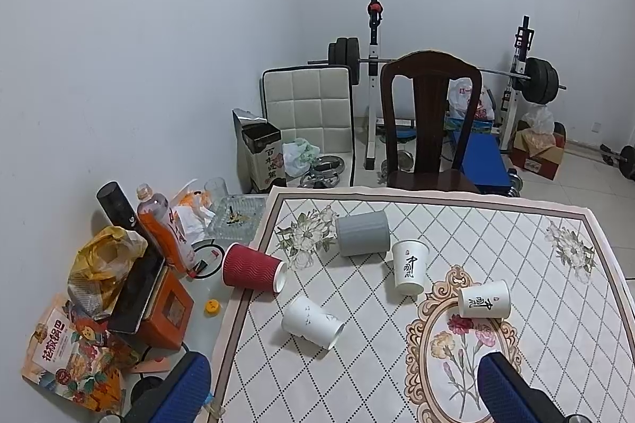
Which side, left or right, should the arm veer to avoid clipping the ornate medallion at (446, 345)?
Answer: left
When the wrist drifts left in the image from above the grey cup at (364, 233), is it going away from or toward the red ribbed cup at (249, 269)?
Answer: toward
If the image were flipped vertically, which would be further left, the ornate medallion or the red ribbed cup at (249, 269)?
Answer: the red ribbed cup
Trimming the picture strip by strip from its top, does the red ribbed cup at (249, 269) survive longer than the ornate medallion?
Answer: no
